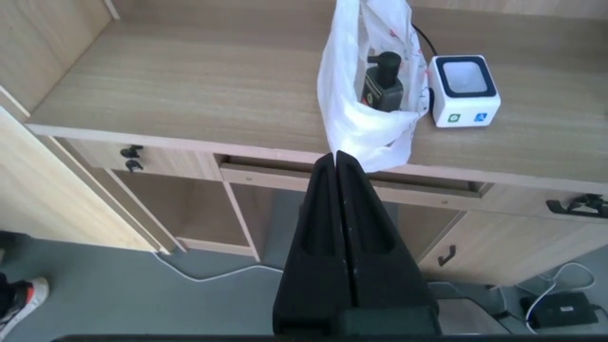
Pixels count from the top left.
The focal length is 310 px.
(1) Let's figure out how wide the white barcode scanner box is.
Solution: 9.4 centimeters
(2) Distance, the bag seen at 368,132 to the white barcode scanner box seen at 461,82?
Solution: 20.8 centimeters
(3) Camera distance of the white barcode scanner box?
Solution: 46.9 centimeters
